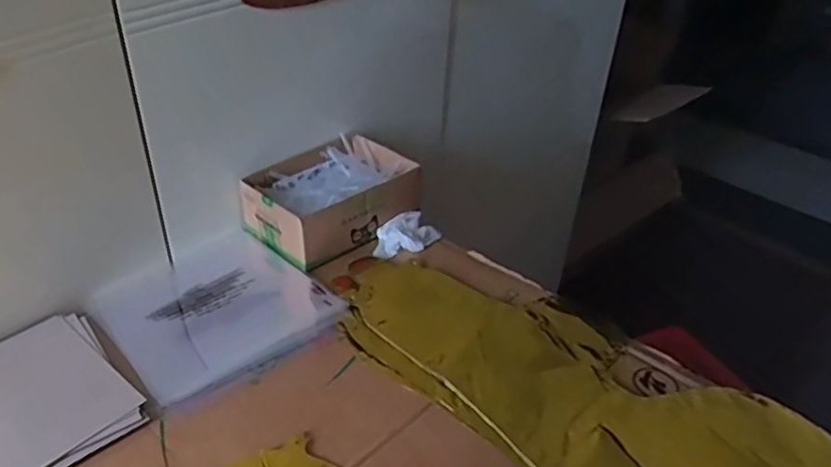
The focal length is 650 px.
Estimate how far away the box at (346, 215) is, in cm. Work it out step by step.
Edge pixels: (250, 234), (417, 163)
Real size ≈ 22.3 cm
Size in the image = sqrt((417 - 250)^2 + (234 - 163)^2) = 181 px
Depth = focal length * real size / size in the image = 650 * 22.3 / 181 = 80.1 cm
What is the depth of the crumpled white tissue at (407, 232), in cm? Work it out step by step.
Edge pixels: (376, 257), (427, 224)
Real size ≈ 7.1 cm
Size in the image = sqrt((427 - 376)^2 + (257 - 224)^2) = 61 px
Depth = focal length * real size / size in the image = 650 * 7.1 / 61 = 75.7 cm
